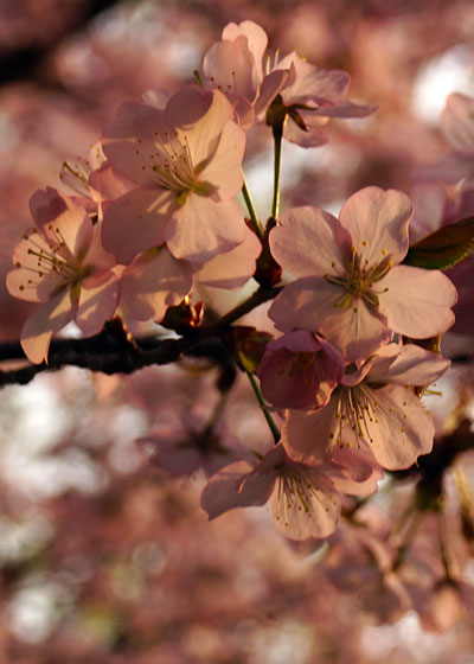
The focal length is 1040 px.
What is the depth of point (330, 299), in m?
0.175
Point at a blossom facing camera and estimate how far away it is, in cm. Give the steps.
Location: (357, 276)
Edges: (274, 229), (449, 326)
Apparent size = sqrt((449 - 274)^2 + (326 - 229)^2) = 200 px
Actual size ≈ 3.5 cm
Distance = focal length * actual size / apparent size = 1040 * 3.5 / 200 = 18.2 cm
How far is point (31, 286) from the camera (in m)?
0.202
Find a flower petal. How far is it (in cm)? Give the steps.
Location: (309, 243)
Edges: (271, 230), (348, 255)
Apparent size = sqrt((348 - 271)^2 + (255 - 230)^2) = 81 px
Actual size ≈ 1.4 cm
Distance = focal length * actual size / apparent size = 1040 * 1.4 / 81 = 18.0 cm
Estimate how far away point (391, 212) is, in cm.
18.3
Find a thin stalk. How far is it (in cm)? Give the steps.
Location: (276, 171)
Edges: (275, 218), (279, 127)
Apparent size = sqrt((279 - 275)^2 + (218 - 127)^2) = 91 px
Actual size ≈ 1.8 cm
Distance = focal length * actual size / apparent size = 1040 * 1.8 / 91 = 20.6 cm
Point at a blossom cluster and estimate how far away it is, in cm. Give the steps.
Location: (210, 242)
Edges: (121, 107), (398, 466)
Apparent size = sqrt((398 - 121)^2 + (466 - 107)^2) = 453 px
Actual size ≈ 8.1 cm
Distance = focal length * actual size / apparent size = 1040 * 8.1 / 453 = 18.6 cm
